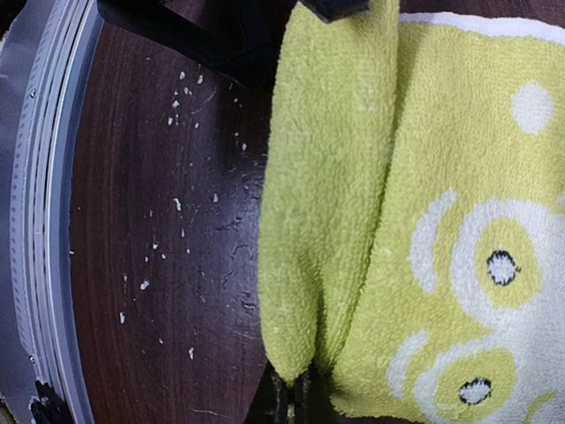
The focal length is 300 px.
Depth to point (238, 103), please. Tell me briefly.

It's roughly 11.4 centimeters from the lens.

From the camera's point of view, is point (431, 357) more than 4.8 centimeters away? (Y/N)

Y

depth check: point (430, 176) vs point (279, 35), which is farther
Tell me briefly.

Point (279, 35) is further.

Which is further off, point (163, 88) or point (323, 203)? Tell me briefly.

I think point (163, 88).

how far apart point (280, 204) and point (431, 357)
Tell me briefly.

My estimate is 6.2 centimeters.

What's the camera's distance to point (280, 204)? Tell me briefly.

It's roughly 8.0 centimeters from the lens.

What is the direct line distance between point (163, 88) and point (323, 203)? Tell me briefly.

Roughly 10.7 centimeters.

